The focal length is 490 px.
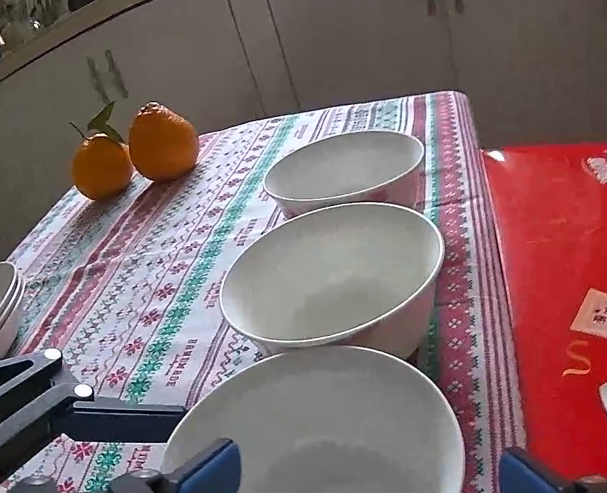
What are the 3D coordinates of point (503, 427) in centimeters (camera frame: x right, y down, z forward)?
(8.5, 7.7, 19.1)

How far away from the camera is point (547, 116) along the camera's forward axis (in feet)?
3.532

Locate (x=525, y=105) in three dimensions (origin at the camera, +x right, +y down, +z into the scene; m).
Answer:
(0.511, -0.356, 1.077)

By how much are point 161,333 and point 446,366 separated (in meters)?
0.193

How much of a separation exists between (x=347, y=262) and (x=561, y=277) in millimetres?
132

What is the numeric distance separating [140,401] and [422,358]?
0.167 meters

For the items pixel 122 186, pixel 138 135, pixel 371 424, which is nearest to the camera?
pixel 371 424

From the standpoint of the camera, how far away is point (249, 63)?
113.8 cm

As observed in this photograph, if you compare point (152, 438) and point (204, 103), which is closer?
point (152, 438)

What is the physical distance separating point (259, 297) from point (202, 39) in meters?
1.025

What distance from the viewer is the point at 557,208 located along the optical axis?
33.2 cm

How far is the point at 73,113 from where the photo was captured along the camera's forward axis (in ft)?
4.111

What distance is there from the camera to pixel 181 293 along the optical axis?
1.186 feet

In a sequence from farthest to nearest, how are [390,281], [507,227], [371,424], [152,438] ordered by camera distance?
[507,227]
[390,281]
[152,438]
[371,424]

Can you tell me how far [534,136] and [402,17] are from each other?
431mm

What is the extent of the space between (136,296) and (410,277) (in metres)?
0.226

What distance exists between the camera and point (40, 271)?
49.5 centimetres

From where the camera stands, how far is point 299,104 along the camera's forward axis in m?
1.182

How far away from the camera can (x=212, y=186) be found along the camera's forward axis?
20.19 inches

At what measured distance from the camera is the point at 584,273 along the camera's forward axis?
272 mm

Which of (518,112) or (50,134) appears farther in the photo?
(50,134)

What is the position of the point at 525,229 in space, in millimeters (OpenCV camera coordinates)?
(152, -15, 323)

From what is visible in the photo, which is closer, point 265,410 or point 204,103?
point 265,410
